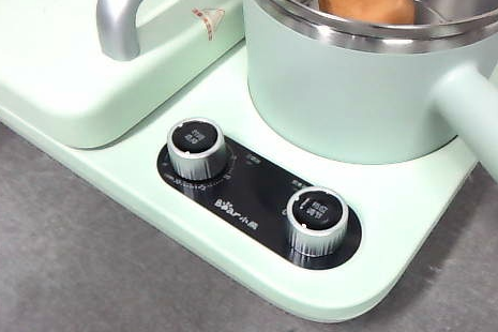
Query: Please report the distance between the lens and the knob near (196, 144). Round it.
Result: roughly 11 inches
